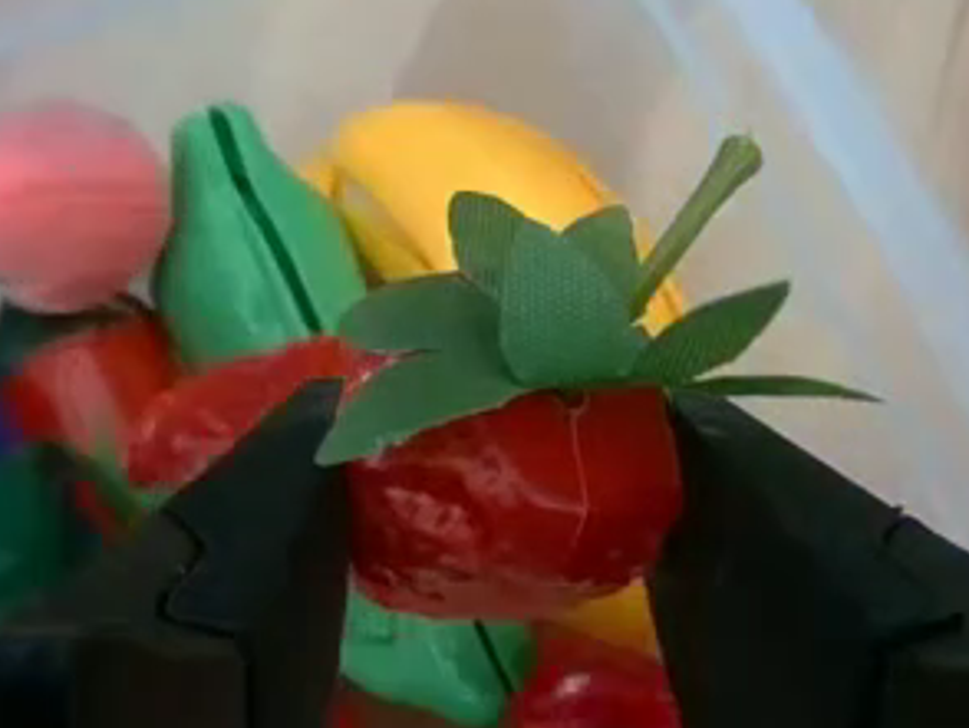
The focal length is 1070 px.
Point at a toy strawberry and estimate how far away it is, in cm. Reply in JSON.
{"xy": [499, 439], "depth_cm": 8.1}
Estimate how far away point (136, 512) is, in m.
0.123
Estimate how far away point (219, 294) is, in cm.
14.7
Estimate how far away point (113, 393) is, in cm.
13.4
